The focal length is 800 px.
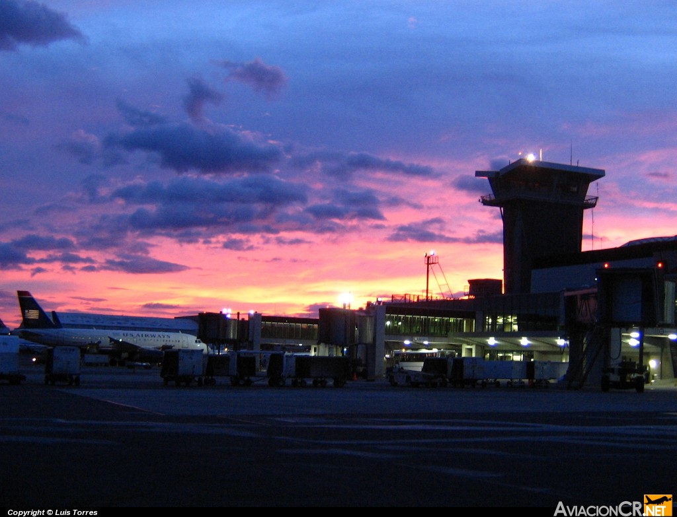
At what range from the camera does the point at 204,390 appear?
165 ft

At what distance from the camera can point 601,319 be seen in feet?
218

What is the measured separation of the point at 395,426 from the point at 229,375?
145 feet

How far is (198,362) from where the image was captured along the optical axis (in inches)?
2490

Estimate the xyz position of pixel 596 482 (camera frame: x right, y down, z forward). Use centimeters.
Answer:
(399, 348, 1240)

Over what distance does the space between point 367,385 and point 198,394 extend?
27768 millimetres

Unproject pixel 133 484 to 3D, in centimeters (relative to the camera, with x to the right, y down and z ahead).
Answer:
(-295, 326, 1150)

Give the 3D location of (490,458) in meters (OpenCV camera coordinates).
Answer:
(2.92, 3.85, 15.39)

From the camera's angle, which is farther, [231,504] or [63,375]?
[63,375]

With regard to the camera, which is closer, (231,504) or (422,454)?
(231,504)

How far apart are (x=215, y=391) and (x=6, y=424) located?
1076 inches

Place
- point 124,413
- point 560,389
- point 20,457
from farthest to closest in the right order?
1. point 560,389
2. point 124,413
3. point 20,457

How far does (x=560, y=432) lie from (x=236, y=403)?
15.7 meters

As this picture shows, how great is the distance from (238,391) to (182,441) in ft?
104

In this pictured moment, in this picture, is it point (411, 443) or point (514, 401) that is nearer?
point (411, 443)

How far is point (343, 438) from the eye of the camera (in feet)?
61.8

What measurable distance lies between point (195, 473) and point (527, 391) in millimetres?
48807

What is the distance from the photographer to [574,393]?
56031 millimetres

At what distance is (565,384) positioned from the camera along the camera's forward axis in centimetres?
7881

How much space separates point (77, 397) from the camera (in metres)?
35.7

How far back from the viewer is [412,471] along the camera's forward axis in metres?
13.3

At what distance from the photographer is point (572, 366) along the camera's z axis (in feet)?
247

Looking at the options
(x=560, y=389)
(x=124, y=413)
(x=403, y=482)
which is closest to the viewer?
(x=403, y=482)
